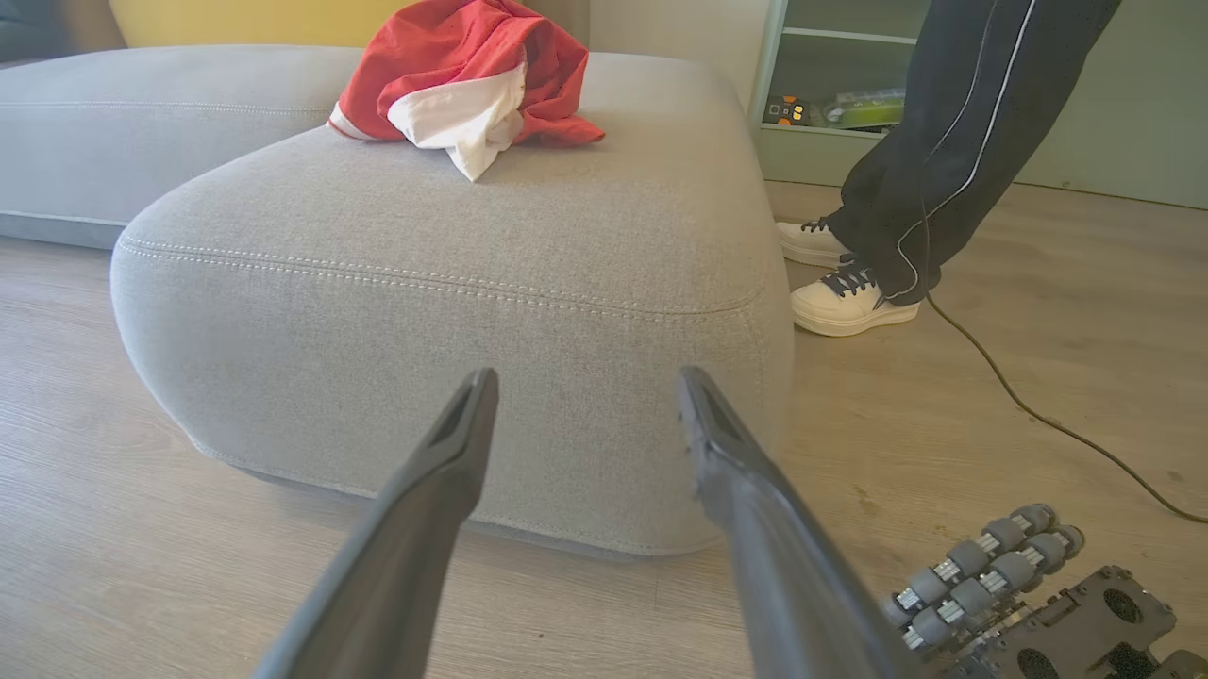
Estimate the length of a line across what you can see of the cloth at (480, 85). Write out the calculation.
Real span ≈ 19.9 cm
Edges: (368, 46), (593, 125)
Span in the image = √((593 − 368)² + (125 − 46)²) = 238 px
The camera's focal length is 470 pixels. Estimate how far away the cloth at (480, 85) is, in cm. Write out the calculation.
Depth = focal length × real span ÷ span in the image = 470 × 19.9 ÷ 238 = 39.3 cm
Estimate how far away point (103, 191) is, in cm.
81.4
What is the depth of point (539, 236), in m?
0.312
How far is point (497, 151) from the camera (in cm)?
38.6
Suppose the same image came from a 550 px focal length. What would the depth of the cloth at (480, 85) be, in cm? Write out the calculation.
Depth = focal length × real span ÷ span in the image = 550 × 19.9 ÷ 238 = 46.0 cm
